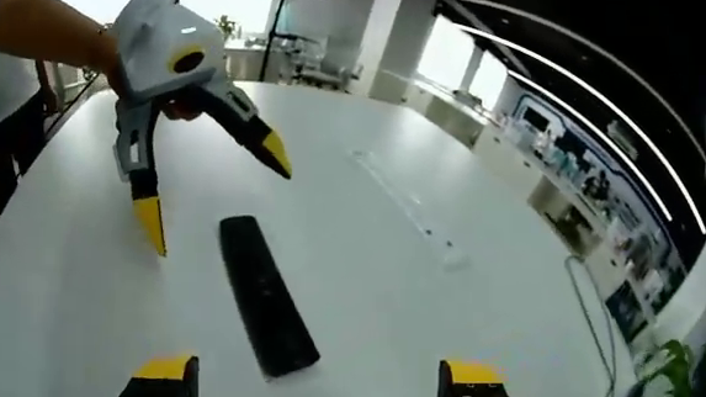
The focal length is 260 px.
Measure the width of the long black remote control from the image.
approximately 4.0 cm
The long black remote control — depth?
approximately 16.8 cm
